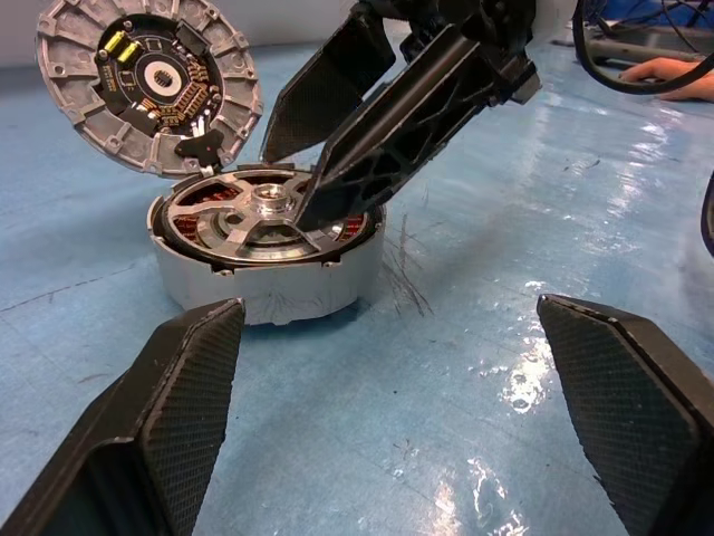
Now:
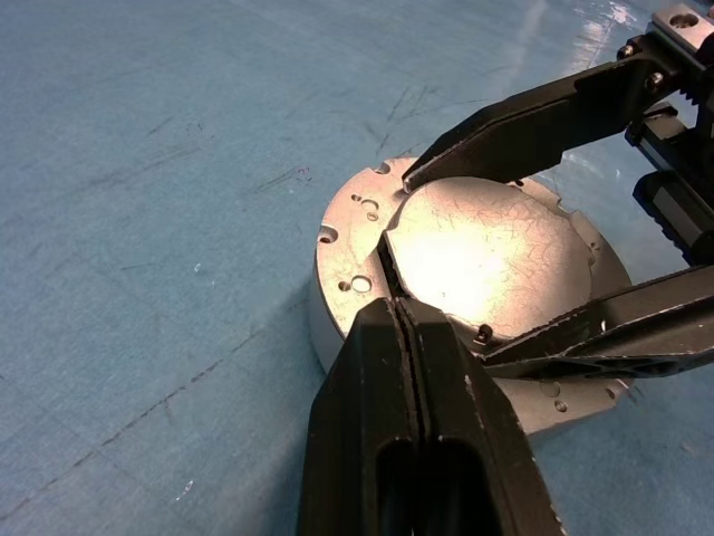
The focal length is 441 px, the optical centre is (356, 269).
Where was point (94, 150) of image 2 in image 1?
[77, 178]
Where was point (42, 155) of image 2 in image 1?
[42, 180]
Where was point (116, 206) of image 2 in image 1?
[77, 205]
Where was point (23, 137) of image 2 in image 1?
[34, 172]
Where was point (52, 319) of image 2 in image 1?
[5, 259]
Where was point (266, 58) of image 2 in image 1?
hidden
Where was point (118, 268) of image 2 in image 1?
[61, 236]
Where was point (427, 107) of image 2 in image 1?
hidden
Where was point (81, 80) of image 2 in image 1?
[88, 144]
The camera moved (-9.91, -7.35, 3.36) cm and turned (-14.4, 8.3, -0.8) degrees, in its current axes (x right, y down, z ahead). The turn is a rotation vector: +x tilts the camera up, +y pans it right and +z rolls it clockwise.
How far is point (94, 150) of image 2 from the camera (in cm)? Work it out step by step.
Same point in image 1: (77, 178)
Lens distortion: small
Corrected for the turn = (77, 178) rotated by (14.4, -8.3, 0.8) degrees = (-55, 28)
Shift in x = -55 - 94 = -149 px
Pixels from centre = -55 - 356 = -411 px
Depth = (focal length × move right - pixels from centre × move ahead) / shift = (441 × (-9.91) - (-411) × 3.36) / (-149) = (-4370.31 - (-1380.96)) / (-149) = -2989.35 / (-149) = 20.1 cm
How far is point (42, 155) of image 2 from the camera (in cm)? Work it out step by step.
Same point in image 1: (42, 180)
Lens distortion: small
Corrected for the turn = (42, 180) rotated by (14.4, -8.3, 0.8) degrees = (-103, 27)
Shift in x = -103 - 42 = -145 px
Pixels from centre = -103 - 356 = -459 px
Depth = (focal length × move right - pixels from centre × move ahead) / shift = (441 × (-9.91) - (-459) × 3.36) / (-145) = (-4370.31 - (-1542.24)) / (-145) = -2828.07 / (-145) = 19.5 cm
